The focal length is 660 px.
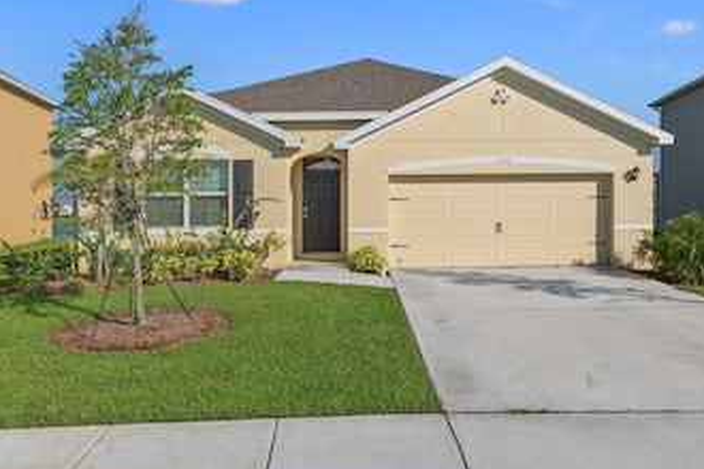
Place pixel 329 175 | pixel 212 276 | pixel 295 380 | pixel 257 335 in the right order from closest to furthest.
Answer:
pixel 295 380
pixel 257 335
pixel 212 276
pixel 329 175

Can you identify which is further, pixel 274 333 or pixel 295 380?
pixel 274 333

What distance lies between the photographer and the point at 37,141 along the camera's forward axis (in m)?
22.2

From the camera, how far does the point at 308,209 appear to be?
16085mm

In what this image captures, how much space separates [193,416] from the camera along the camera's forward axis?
5.55 metres

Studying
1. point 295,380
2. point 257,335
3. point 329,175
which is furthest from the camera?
point 329,175

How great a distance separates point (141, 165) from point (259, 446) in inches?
183

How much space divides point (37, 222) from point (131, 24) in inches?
629

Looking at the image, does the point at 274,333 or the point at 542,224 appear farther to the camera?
the point at 542,224

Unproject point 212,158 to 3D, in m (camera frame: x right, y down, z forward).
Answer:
(-3.01, -1.66, 14.26)

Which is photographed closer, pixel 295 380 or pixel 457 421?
pixel 457 421

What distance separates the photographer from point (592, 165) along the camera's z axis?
14078mm

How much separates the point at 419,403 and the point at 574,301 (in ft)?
18.0

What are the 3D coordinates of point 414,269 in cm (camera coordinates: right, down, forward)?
(134, 71, 1417)

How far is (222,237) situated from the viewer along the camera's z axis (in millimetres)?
13697

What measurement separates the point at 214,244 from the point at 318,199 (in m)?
3.38

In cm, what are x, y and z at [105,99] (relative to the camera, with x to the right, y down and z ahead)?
(-302, -168, 807)

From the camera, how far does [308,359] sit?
7.09 metres

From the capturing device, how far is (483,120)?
46.1ft

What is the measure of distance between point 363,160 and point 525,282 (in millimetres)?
4274

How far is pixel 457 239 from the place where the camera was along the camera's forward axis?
14471 millimetres

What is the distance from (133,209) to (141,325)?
1.48m

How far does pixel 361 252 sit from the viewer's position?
13.7 metres
